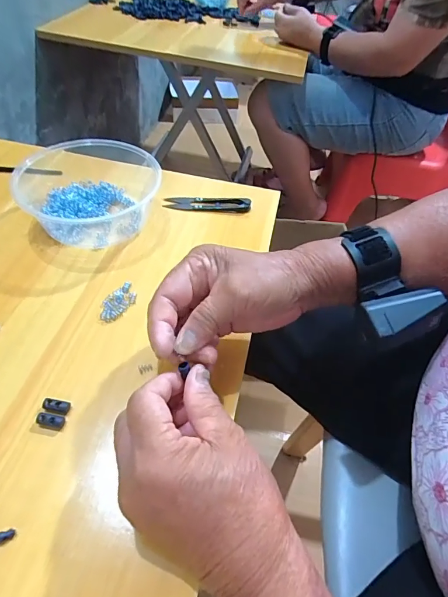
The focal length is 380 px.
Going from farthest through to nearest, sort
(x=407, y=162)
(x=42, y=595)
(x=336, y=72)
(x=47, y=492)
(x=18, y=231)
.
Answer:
1. (x=407, y=162)
2. (x=336, y=72)
3. (x=18, y=231)
4. (x=47, y=492)
5. (x=42, y=595)

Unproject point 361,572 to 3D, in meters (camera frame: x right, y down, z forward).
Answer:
(0.119, 0.237, 0.337)

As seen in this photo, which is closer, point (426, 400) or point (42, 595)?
point (42, 595)

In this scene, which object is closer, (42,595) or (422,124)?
(42,595)

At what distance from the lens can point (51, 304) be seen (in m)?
0.35

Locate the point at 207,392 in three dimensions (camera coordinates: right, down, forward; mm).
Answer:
(-11, 61, 251)

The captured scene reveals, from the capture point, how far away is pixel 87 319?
346 mm

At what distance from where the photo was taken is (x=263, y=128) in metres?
0.93

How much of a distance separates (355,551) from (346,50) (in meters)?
0.90

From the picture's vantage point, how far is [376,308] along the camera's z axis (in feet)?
0.89

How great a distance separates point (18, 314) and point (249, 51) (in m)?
0.81

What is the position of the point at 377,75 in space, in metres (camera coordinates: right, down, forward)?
(0.345, -0.502, 0.830)

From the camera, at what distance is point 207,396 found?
24.7 cm

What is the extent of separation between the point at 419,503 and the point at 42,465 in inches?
10.46

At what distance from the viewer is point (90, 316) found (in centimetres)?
34.8

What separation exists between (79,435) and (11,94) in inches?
31.41

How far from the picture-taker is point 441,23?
0.69 m

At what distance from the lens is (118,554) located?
24.1 cm

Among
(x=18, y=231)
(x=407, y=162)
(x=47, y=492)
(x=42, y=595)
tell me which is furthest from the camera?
(x=407, y=162)

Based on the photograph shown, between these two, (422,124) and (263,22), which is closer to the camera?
(422,124)

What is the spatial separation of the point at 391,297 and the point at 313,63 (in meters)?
0.85

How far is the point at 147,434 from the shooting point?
0.21 meters

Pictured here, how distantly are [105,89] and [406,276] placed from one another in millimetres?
1099
